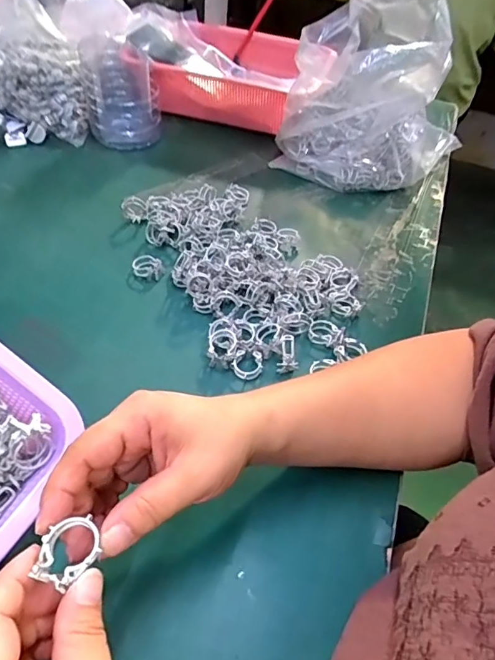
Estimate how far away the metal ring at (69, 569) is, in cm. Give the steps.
Opposite edges: (30, 577), (91, 516)
Physical span ≈ 4.0 cm
Apparent span = √((91 - 30)² + (577 - 516)²) = 86 px
Focal length ≈ 470 px
Depth = focal length × physical span / apparent span = 470 × 4.0 / 86 = 21.9 cm
